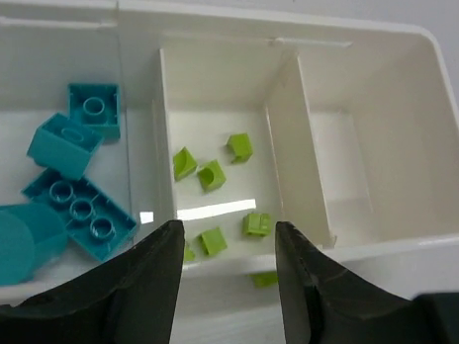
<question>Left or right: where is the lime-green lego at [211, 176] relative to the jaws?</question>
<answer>left</answer>
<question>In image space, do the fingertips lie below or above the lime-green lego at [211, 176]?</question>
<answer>below</answer>
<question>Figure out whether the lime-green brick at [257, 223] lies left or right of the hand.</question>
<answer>right</answer>
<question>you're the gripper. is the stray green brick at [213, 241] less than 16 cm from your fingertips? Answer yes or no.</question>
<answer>yes</answer>
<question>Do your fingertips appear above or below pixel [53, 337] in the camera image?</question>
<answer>above</answer>
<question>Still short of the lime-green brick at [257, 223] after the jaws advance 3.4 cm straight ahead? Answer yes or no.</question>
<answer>yes</answer>
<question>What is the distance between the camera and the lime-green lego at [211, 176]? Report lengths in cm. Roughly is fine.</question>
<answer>26</answer>
